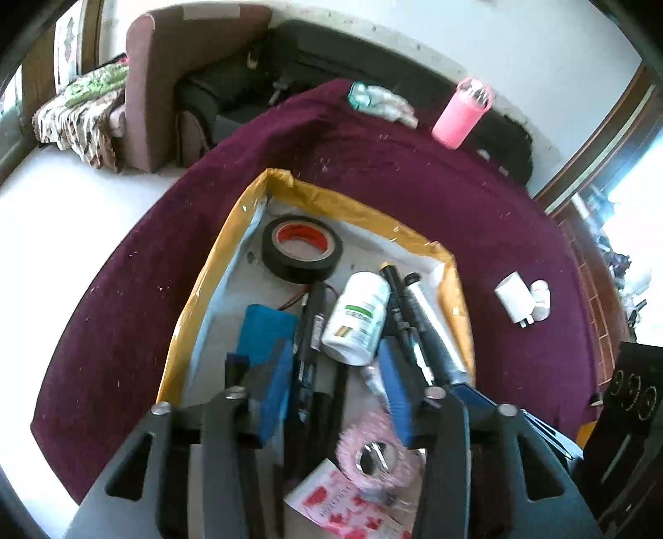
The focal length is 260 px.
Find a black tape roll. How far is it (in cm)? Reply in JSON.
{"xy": [289, 266], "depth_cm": 16.8}
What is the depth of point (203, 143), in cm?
100.5
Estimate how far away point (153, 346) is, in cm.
12.7
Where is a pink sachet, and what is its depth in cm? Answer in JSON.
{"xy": [325, 496], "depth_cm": 10.4}
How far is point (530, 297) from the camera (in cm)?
27.3
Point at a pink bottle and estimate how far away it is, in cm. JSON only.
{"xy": [470, 102], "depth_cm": 39.6}
